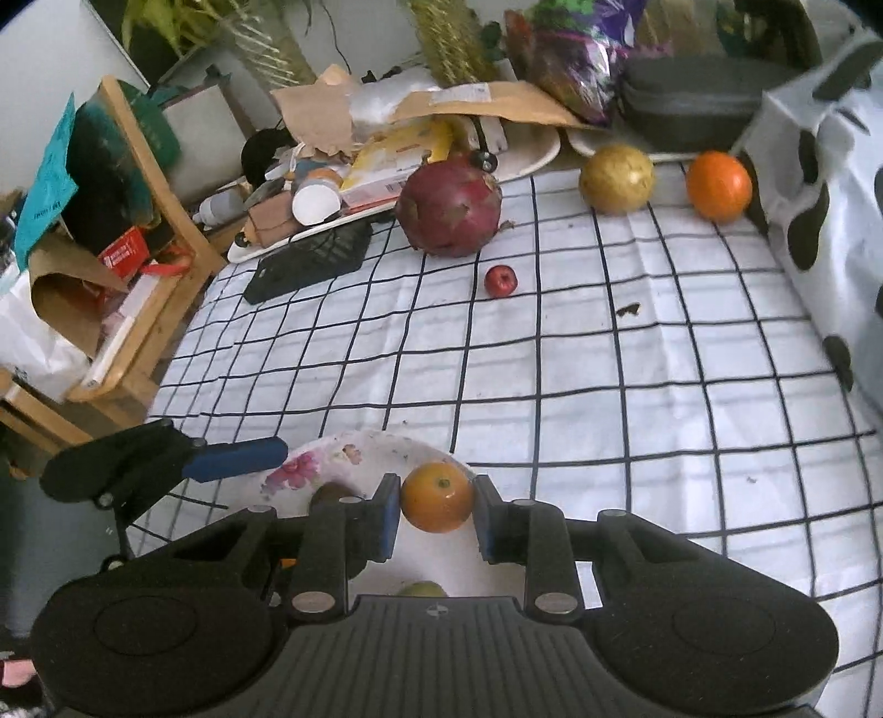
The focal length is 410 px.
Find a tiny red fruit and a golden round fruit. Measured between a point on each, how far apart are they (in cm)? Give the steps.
Tiny red fruit: pixel (501, 280), depth ≈ 26.1 cm
Golden round fruit: pixel (617, 178), depth ≈ 23.9 cm
Offset in the image plane ≈ 11.0 cm
Depth offset = 26.1 − 23.9 = 2.2 cm
Distance = √(offset in the image plane² + depth offset²) = √(11.0² + 2.2²) = 11.2 cm
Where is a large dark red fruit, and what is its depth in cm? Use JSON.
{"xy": [450, 210], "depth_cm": 26.2}
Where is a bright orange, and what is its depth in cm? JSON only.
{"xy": [719, 185], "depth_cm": 20.5}
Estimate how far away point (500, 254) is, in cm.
29.5
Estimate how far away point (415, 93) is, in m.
0.383
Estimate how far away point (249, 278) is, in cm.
44.2
